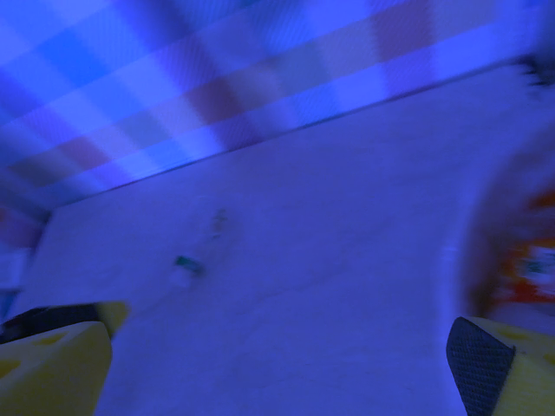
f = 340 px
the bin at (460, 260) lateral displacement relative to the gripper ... 9 centimetres right
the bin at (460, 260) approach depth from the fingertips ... 7 centimetres
